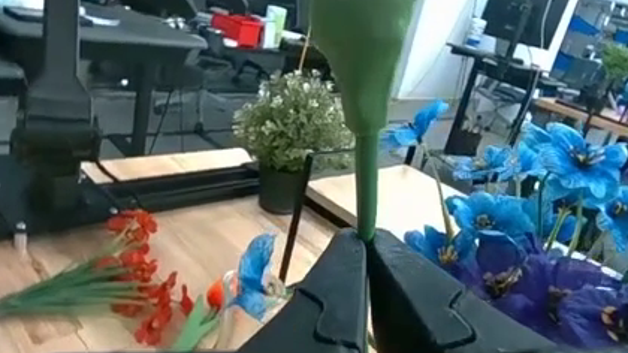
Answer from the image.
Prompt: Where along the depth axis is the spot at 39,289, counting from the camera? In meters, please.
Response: 0.48 meters

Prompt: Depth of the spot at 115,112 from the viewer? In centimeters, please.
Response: 324 centimeters

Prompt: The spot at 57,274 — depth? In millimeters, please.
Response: 502 millimeters

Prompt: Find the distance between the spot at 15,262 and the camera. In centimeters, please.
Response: 53 centimeters

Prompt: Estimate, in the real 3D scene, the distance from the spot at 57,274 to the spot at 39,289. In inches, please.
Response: 1 inch

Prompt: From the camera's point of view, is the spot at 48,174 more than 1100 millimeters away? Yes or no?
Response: no

